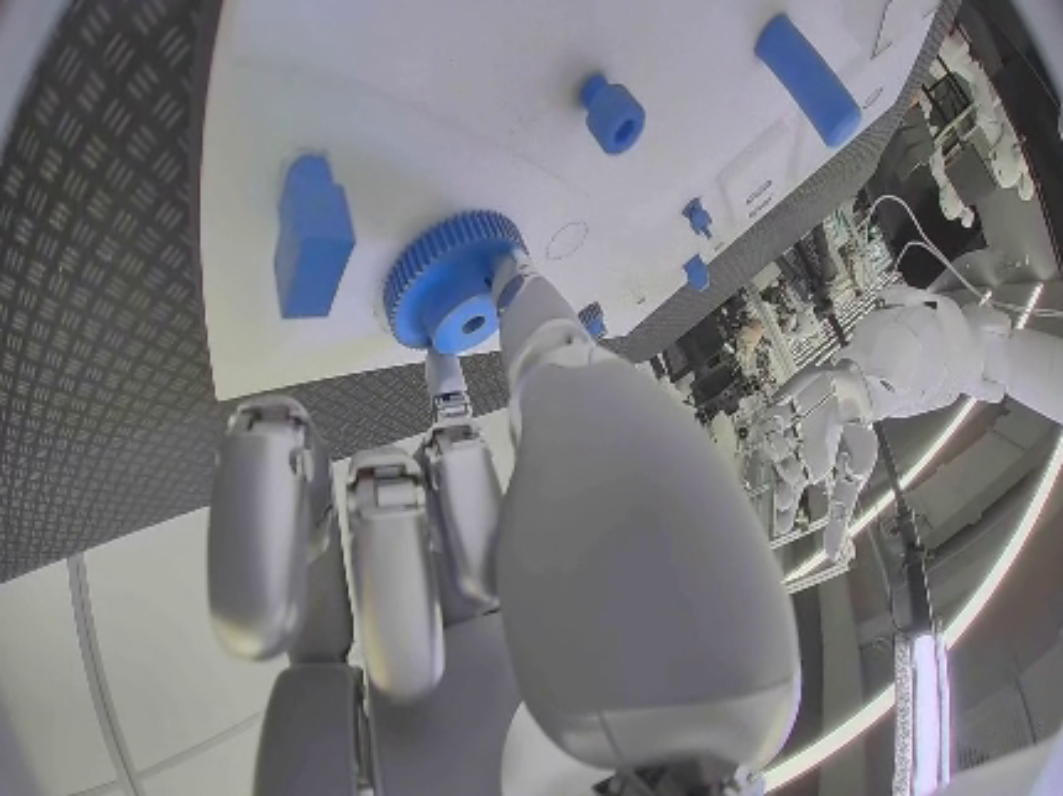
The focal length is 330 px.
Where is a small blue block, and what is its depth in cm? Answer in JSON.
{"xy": [315, 238], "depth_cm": 5.4}
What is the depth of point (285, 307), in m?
0.062
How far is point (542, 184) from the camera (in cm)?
11.4
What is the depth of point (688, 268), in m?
0.293
